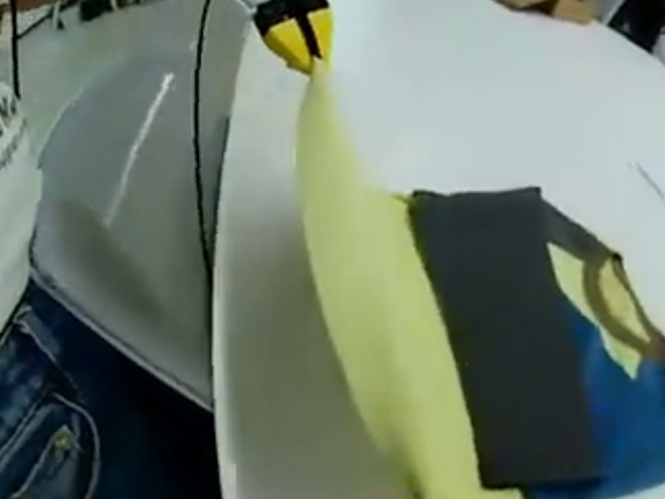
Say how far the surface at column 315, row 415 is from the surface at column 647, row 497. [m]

The straight-line distance between the surface at column 315, row 415 and the surface at column 647, row 497 is 0.256 m.

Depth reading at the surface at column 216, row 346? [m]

The surface at column 216, row 346 lies at roughly 0.330 m from the camera.

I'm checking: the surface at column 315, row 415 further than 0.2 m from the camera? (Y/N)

Y.

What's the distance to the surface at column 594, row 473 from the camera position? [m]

The surface at column 594, row 473 sits 0.232 m from the camera.

